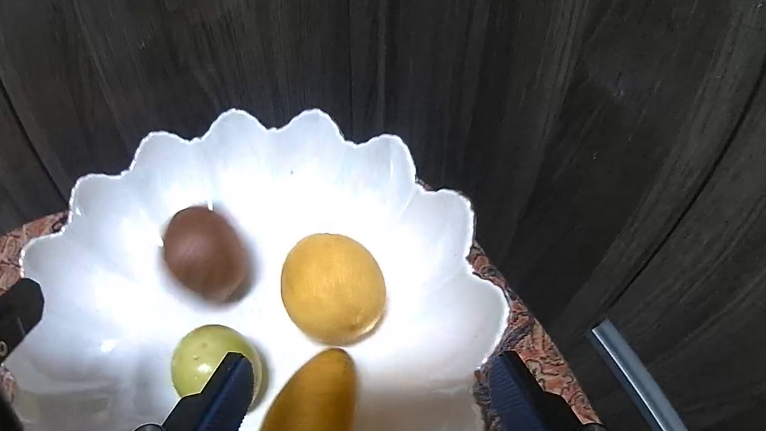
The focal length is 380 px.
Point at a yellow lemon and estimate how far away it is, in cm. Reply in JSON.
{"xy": [333, 289], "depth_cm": 17.7}
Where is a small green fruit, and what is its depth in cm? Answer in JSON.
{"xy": [201, 359], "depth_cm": 16.0}
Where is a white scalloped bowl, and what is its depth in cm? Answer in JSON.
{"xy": [303, 151], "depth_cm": 24.9}
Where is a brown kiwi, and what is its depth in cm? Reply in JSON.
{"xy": [205, 261], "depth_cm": 18.2}
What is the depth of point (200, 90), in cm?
36.1
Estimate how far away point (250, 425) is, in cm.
18.0
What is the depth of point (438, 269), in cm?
19.6
